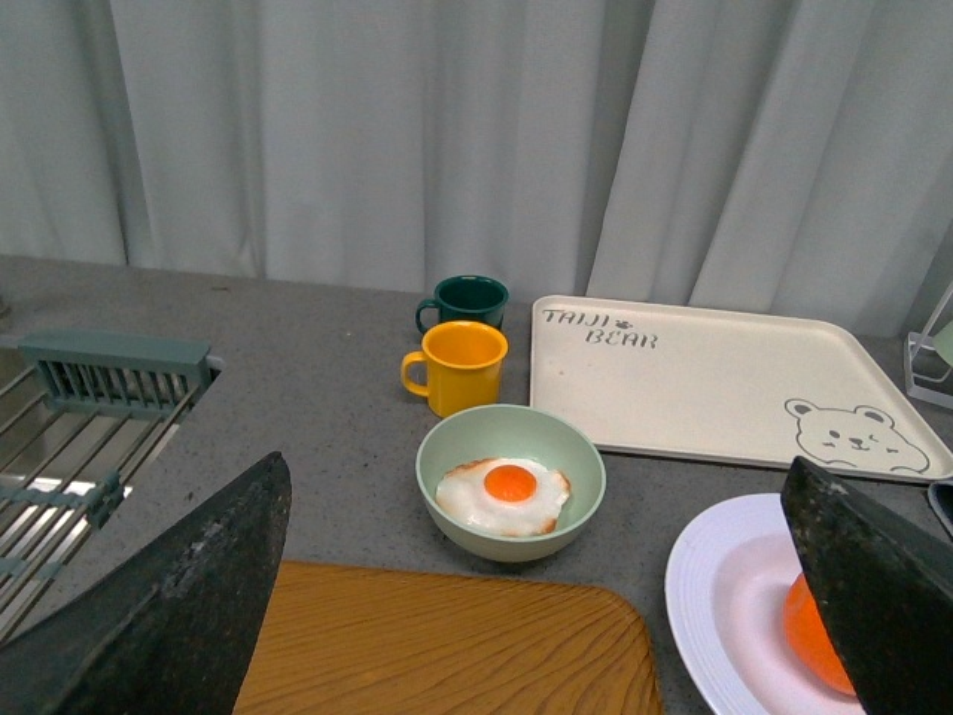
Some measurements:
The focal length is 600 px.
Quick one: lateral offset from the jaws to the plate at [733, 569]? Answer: 6.6in right
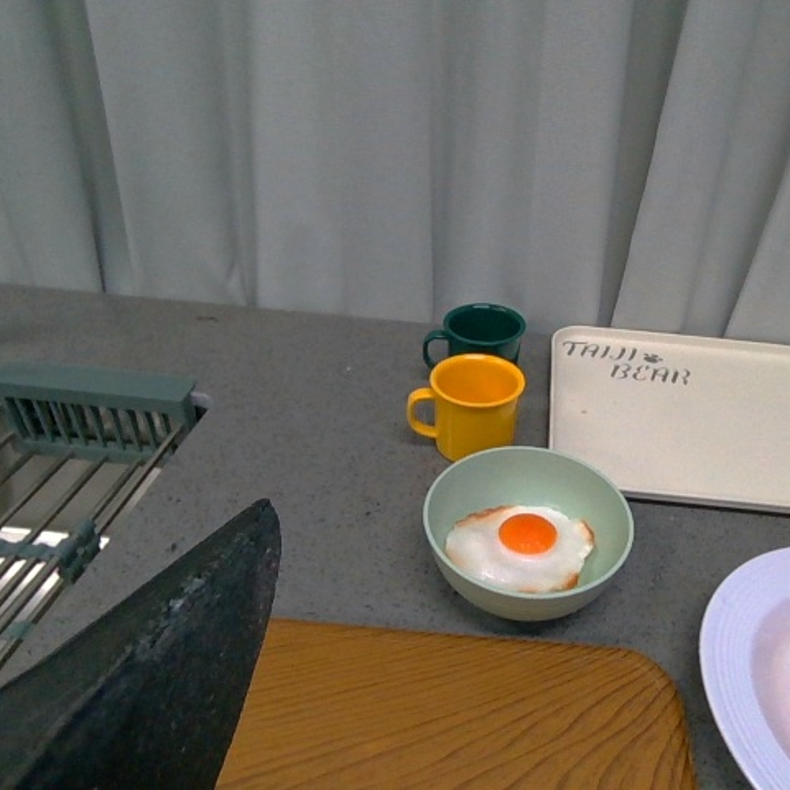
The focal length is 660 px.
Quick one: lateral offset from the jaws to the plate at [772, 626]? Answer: 6.6in right
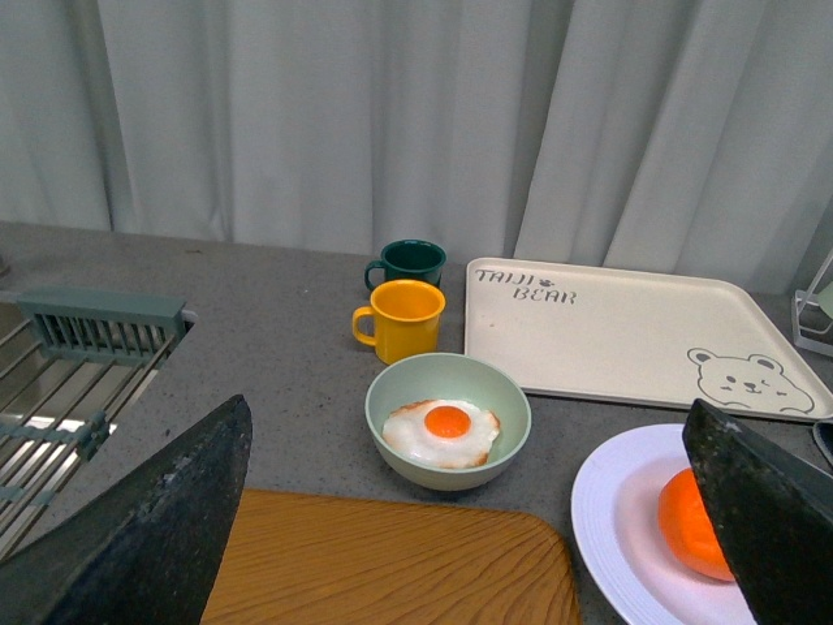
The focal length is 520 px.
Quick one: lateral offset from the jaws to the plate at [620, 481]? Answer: 5.9in right
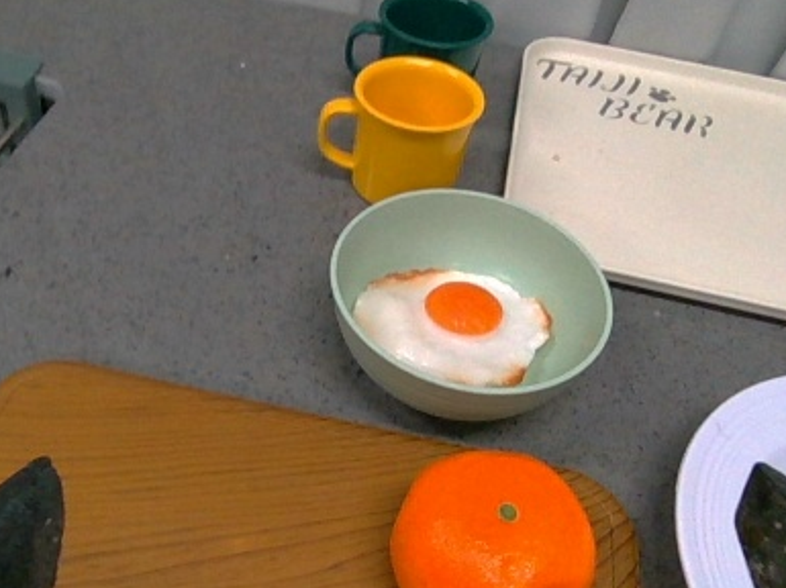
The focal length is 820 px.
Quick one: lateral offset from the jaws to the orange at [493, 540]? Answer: 2.0in right
